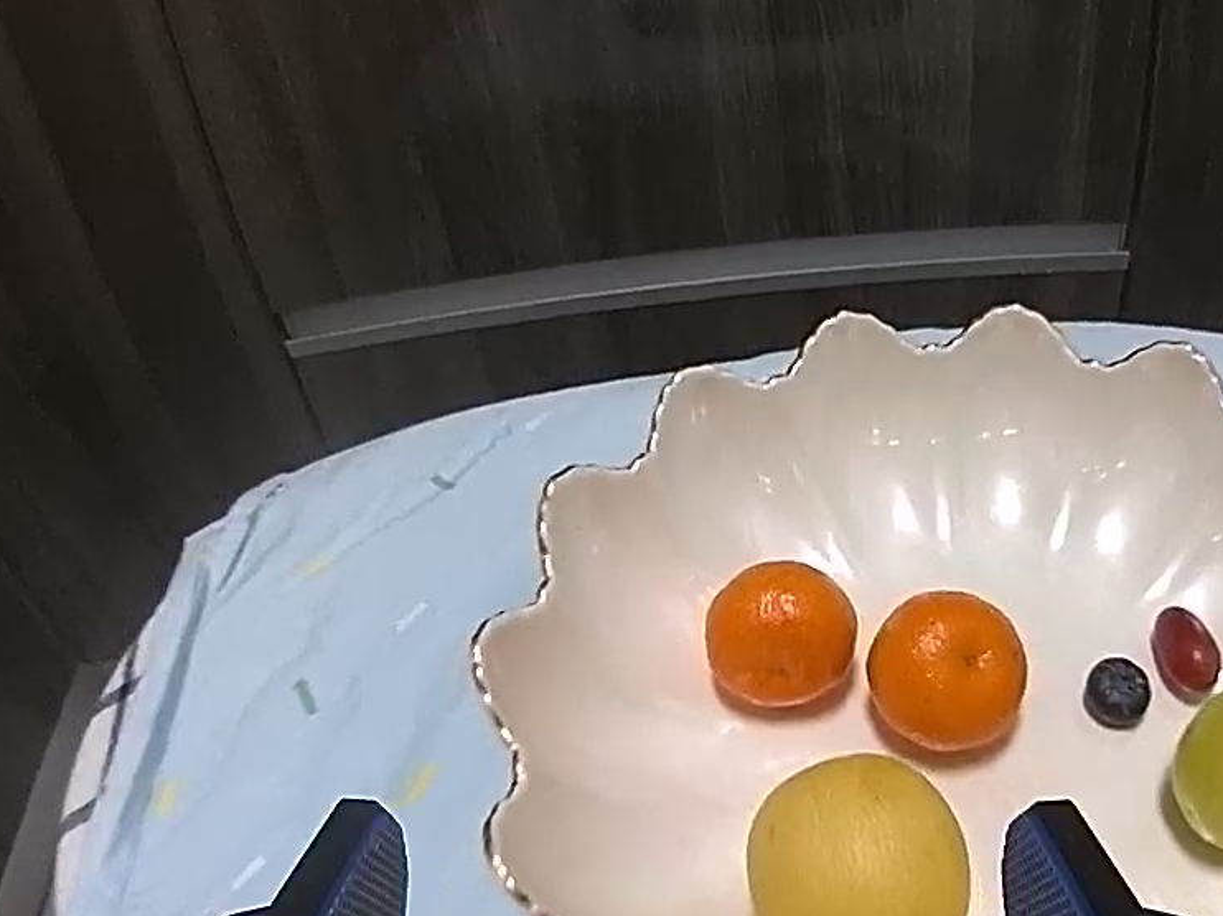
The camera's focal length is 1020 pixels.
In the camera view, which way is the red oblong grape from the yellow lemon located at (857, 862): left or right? right
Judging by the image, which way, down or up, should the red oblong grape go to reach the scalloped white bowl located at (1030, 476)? up
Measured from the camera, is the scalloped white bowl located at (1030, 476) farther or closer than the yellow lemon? farther
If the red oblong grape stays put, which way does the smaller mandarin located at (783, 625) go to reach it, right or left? right
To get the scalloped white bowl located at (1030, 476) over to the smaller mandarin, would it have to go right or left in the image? left
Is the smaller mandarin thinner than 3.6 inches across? yes
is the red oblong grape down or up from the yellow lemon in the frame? up
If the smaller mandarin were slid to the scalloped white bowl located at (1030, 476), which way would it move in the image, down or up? up
